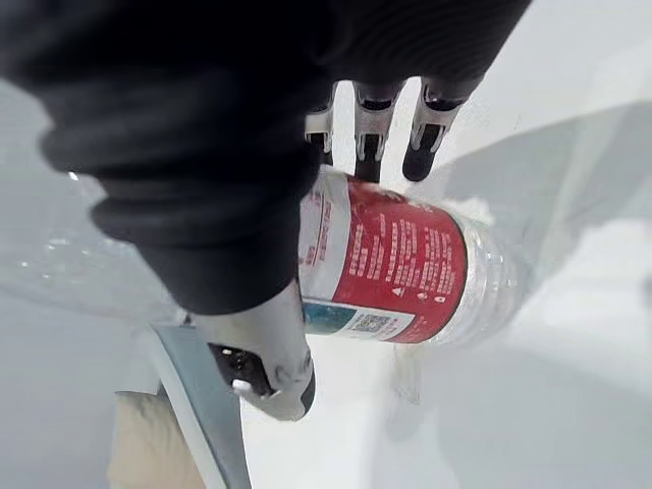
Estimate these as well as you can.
the red label located at x=403, y=266 depth estimate (inches) = 3.8
the surface at x=623, y=291 distance from lens (inches) = 3.7
point-to-point distance the surface at x=264, y=335–the red label located at x=403, y=266 (inches) = 2.1
depth of the surface at x=264, y=335 (inches) = 2.5
distance the surface at x=369, y=77 to the surface at x=286, y=400 (inches) = 3.0
d(the surface at x=120, y=431, the surface at x=623, y=291) (inches) = 39.2
